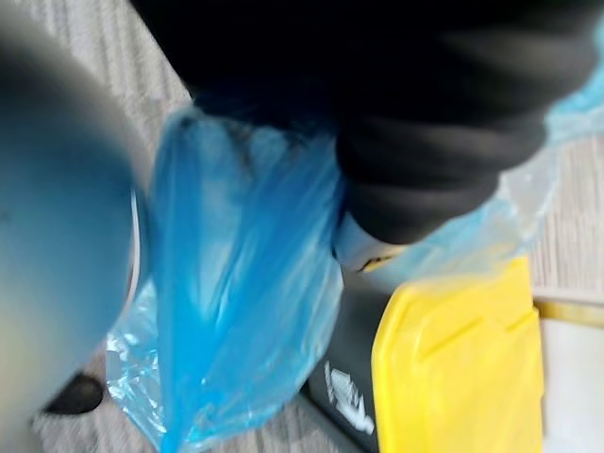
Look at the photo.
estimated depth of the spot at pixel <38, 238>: 11.4 centimetres
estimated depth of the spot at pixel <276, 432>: 66.4 centimetres
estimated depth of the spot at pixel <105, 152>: 12.5 centimetres
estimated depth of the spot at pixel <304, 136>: 9.9 centimetres
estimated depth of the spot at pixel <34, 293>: 12.1 centimetres
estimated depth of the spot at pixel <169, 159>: 10.3 centimetres
